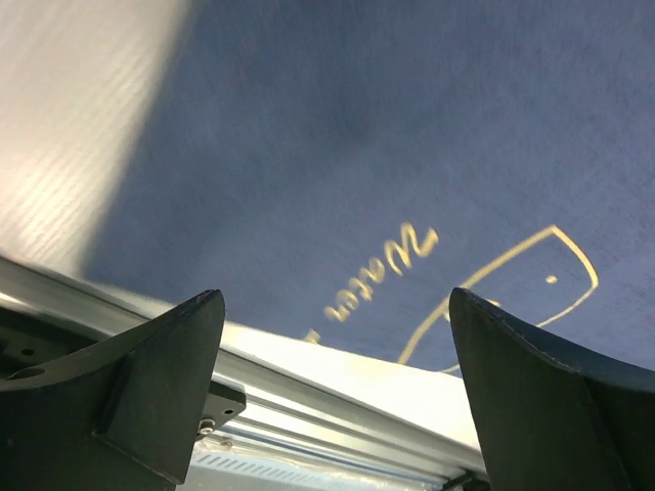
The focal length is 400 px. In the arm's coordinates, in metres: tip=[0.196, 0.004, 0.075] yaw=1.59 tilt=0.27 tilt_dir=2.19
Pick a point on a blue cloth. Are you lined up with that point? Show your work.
Blue cloth: at (314, 127)
Where the gripper would land: (306, 201)
Error right in the image ≈ 0.006 m
Error up in the image ≈ 0.038 m
Image right, in the arm's axes = (cos(yaw), sin(yaw)) = (cos(1.59), sin(1.59)) = (-0.019, 1.000)
Image up, in the arm's axes = (-sin(yaw), cos(yaw)) = (-1.000, -0.019)
Move = error right × image right + error up × image up = 0.006 × (-0.019, 1.000) + 0.038 × (-1.000, -0.019) = (-0.038, 0.005) m
New position = tip + move = (0.196, 0.004) + (-0.038, 0.005) = (0.158, 0.009) m
Distance to move = √((-0.038)² + 0.005²) = 0.038 m
Lined up (within 0.02 m)? 0.038 ≥ 0.02, so no
